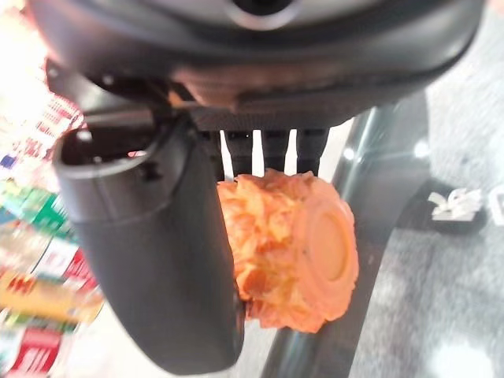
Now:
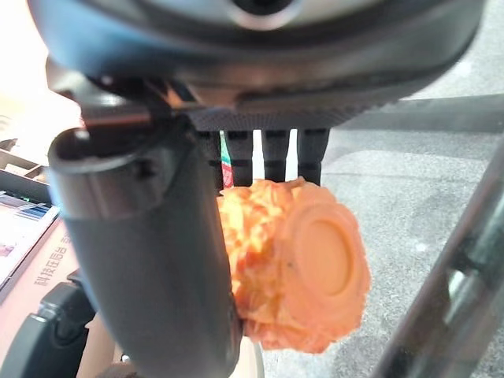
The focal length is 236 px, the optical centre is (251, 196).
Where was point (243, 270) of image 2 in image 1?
moved
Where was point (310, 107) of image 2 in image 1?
on the gripper
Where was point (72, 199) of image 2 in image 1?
on the gripper
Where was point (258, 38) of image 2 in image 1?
on the gripper
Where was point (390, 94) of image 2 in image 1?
on the gripper
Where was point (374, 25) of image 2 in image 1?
on the gripper
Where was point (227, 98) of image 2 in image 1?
on the gripper
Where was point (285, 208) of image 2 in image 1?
moved
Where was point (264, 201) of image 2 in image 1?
moved
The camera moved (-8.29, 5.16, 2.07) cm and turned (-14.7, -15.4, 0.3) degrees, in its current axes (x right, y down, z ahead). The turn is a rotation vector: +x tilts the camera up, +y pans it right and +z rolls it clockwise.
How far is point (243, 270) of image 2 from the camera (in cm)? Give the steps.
Same point in image 1: it moved, so can't triangulate
Depth by eye ≈ 8.7 cm
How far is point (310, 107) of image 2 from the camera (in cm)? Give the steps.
Same point in image 1: it moves with the camera, so can't triangulate
Depth by eye ≈ 5.6 cm
